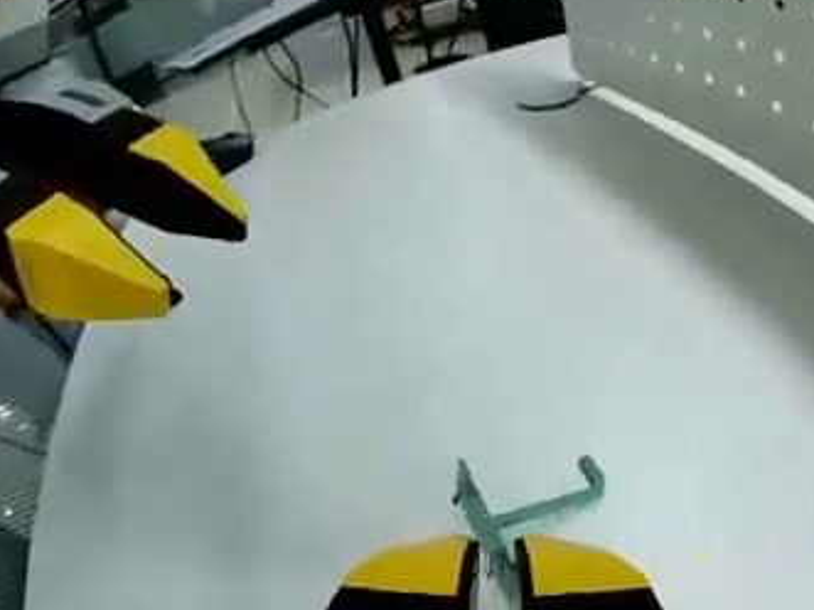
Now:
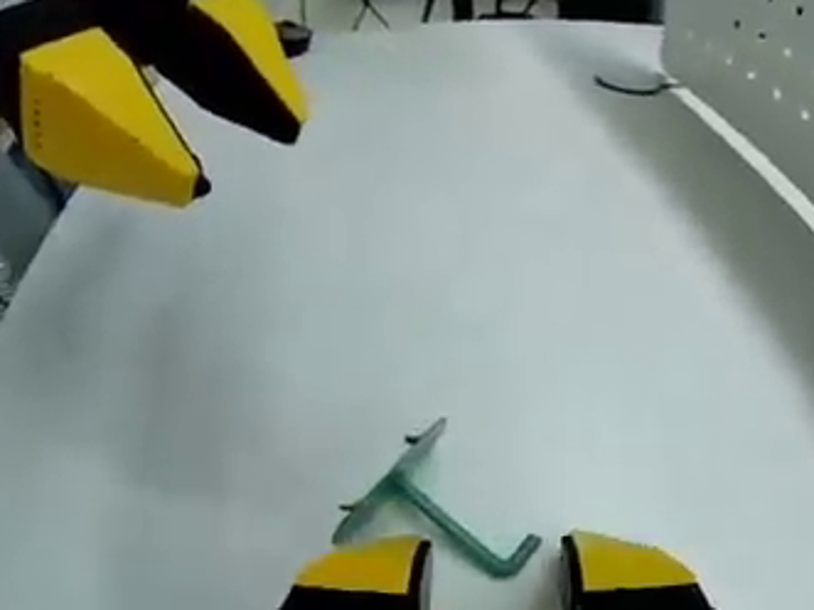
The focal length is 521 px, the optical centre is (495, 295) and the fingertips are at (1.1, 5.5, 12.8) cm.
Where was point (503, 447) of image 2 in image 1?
[519, 465]
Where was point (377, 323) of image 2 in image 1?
[378, 383]
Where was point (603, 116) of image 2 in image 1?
[534, 139]
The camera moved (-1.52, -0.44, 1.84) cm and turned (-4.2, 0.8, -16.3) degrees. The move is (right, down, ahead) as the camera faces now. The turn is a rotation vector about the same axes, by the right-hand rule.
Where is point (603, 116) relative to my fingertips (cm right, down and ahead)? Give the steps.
Same point in image 1: (534, 139)
Lens distortion: too large to triangulate
Depth by eye: about 31.6 cm
Right of the camera: about 7.0 cm
Down from the camera: about -11.5 cm
Offset = (right, down, depth) - fingertips = (7.0, -11.5, 31.6) - (1.1, 5.5, 12.8) = (5.9, -17.0, 18.8) cm
Between the fingers? no
